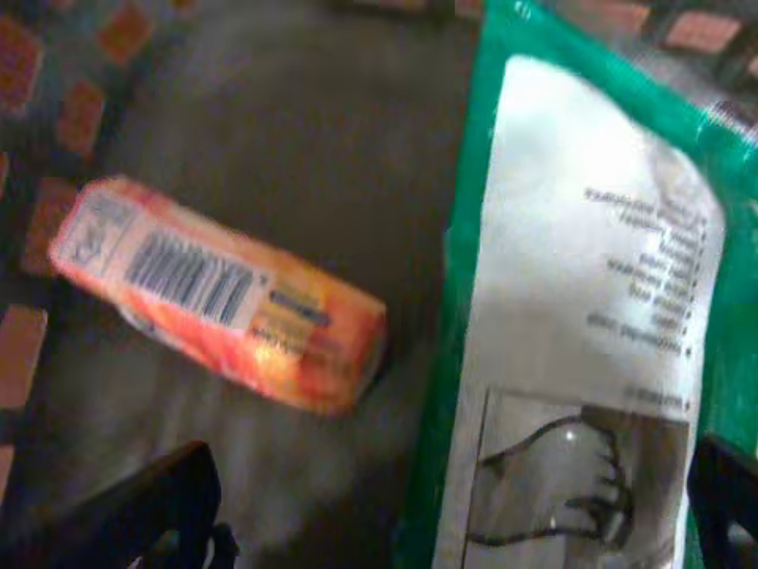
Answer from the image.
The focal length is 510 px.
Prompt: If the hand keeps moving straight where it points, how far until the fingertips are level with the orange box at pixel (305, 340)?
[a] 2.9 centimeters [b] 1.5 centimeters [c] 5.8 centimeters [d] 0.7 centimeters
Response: a

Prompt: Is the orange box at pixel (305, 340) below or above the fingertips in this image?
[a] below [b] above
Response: b

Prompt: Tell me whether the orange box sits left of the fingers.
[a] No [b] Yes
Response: b

